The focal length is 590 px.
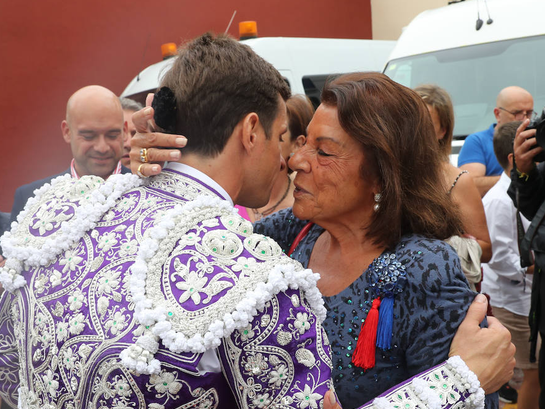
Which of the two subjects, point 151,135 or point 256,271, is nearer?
point 256,271

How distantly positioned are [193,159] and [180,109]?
13 cm

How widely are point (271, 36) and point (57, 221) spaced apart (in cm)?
996

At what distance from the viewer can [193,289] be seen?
115cm

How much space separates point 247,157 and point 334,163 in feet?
0.96

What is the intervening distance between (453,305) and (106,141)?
8.63ft

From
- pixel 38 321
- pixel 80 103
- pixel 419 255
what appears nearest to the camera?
pixel 38 321

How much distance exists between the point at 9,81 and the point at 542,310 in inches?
245

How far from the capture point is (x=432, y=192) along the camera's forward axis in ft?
5.64

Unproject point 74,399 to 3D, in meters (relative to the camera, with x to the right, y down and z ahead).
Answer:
(-0.42, 0.41, 1.24)

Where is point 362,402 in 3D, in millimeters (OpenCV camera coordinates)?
(238, 524, 1548)

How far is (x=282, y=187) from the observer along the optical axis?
3.42 m

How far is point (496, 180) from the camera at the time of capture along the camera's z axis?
15.1 ft

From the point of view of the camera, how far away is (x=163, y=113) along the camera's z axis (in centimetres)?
142

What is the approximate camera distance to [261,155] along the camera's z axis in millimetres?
1549

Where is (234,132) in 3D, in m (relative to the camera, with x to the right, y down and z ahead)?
(-0.09, -0.18, 1.48)

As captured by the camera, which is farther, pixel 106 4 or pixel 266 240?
pixel 106 4

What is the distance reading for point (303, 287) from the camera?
119cm

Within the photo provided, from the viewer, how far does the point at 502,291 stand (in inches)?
148

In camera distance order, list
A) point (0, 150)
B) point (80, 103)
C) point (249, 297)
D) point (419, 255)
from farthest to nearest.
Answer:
point (0, 150) > point (80, 103) > point (419, 255) > point (249, 297)

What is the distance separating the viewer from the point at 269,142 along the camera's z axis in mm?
1567

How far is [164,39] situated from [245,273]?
8.14 m

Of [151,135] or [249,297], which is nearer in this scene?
[249,297]
